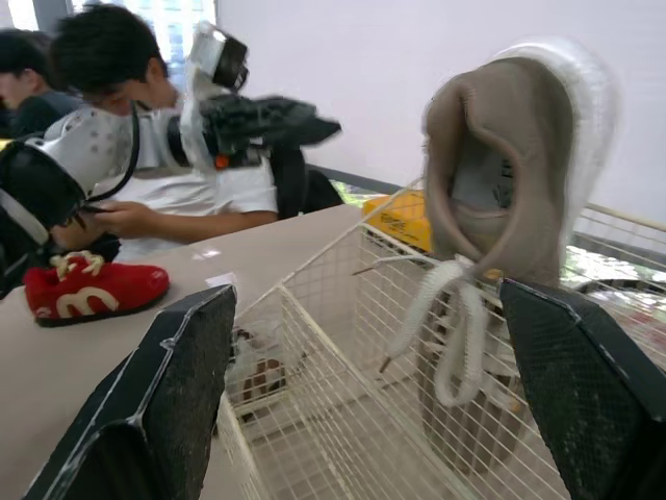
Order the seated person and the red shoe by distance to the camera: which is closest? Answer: The red shoe
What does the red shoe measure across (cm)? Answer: 8.1 cm
